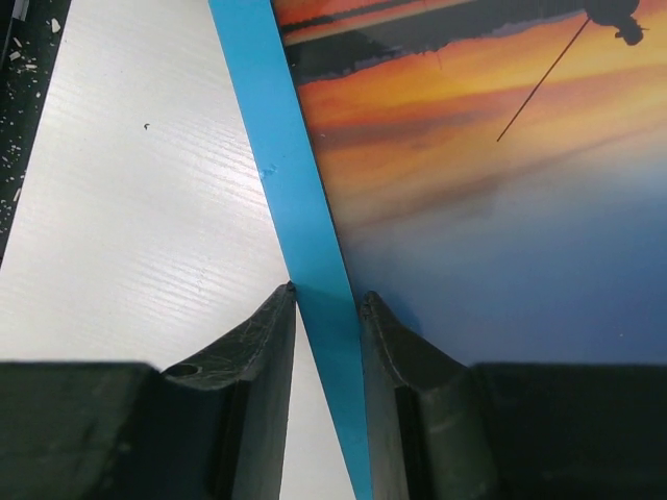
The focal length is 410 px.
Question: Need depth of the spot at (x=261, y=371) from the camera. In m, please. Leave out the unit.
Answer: 0.077

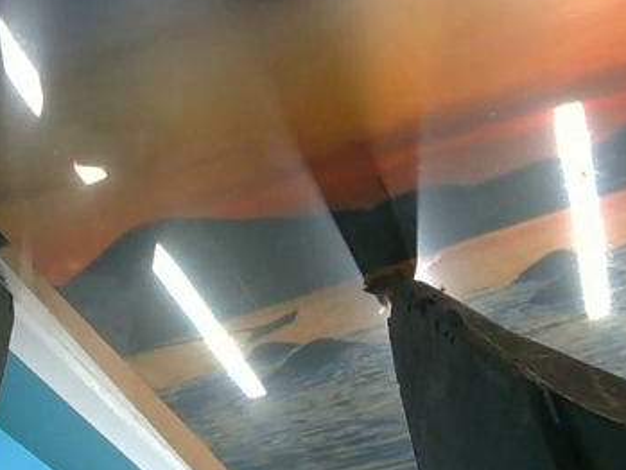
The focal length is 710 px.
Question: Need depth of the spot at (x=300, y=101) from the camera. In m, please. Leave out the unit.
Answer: 0.117

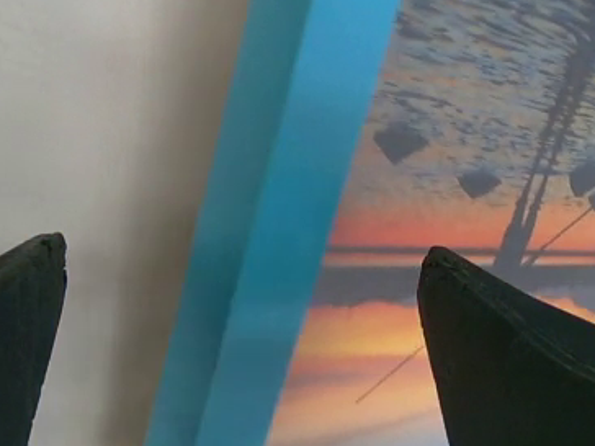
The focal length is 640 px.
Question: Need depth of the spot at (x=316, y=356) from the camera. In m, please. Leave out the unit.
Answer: 0.207

